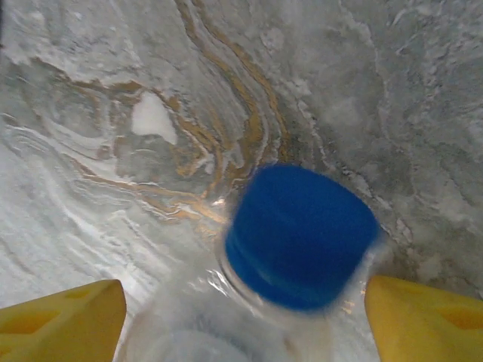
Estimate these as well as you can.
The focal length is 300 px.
In the wrist camera, up or down from the end effector centerline, how far is the blue-capped bottle seen at (x=250, y=303), in centimetres? Round it. Write numbers in words.
down two centimetres

How much space is there between your fingertips and the blue cap seen at (x=300, y=234), in centimetres? Round it. Write numbers in words.
three centimetres

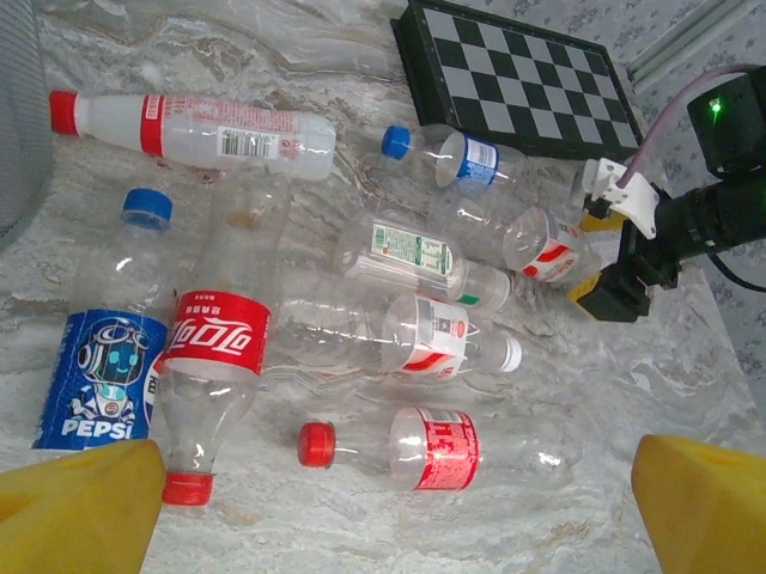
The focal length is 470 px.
How much space is there between your fingertips and the blue-capped bottle seen at (x=99, y=403), in centimetres? Round it. Write numbers in words.
twenty-three centimetres

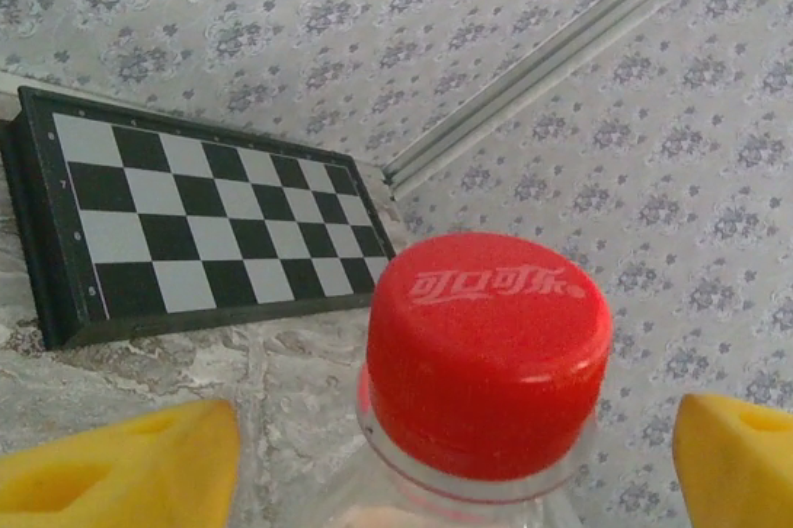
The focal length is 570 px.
How much space is there between your fingertips and the checkerboard seen at (x=165, y=224), in centimetres? Round it. Write numbers in words.
thirty-nine centimetres

